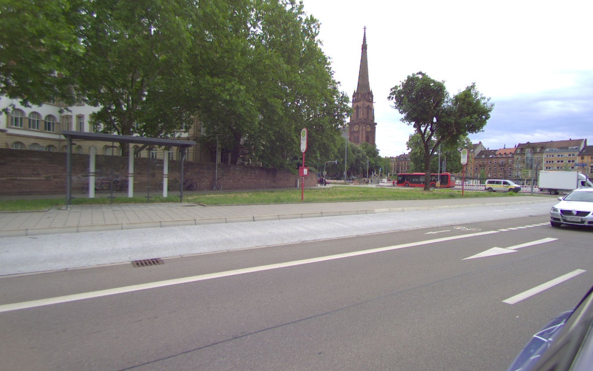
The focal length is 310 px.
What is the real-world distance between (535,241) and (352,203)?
26.7 ft

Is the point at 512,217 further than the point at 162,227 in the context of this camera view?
Yes

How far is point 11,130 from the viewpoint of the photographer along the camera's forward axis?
144ft

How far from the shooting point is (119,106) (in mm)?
22166

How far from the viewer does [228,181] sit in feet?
93.9

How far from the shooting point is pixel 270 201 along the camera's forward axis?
48.8 feet

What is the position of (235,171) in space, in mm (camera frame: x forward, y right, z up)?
(29548, -5779, 1246)

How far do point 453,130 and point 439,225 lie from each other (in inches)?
813

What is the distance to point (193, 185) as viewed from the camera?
24665mm

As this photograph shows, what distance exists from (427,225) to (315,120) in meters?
36.0

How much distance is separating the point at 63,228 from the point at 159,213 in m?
2.91

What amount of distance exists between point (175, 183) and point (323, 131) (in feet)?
64.2

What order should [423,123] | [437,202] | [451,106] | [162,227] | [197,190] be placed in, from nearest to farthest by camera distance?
1. [162,227]
2. [437,202]
3. [197,190]
4. [451,106]
5. [423,123]

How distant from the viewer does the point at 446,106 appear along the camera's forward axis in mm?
27529

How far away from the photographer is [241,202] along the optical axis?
45.7 ft

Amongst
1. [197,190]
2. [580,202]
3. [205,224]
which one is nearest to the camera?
[205,224]

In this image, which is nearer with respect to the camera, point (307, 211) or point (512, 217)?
point (307, 211)

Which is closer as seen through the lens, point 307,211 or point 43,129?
point 307,211

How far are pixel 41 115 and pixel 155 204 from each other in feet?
162

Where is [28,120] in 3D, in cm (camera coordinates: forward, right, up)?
(4881, -4255, 991)

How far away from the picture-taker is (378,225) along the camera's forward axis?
10784 mm

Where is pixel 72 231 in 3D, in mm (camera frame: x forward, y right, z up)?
(7889, -5712, -1128)

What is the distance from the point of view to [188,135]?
137 feet
